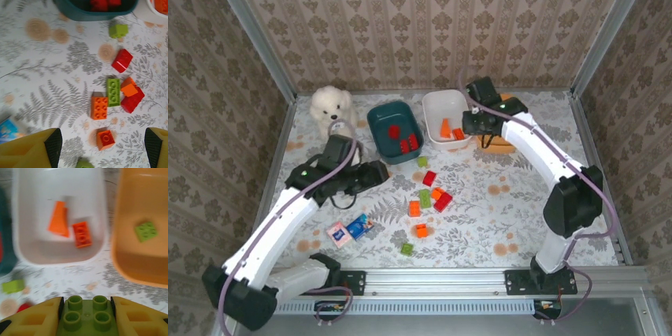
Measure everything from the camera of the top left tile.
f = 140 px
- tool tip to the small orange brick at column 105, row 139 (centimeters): 22
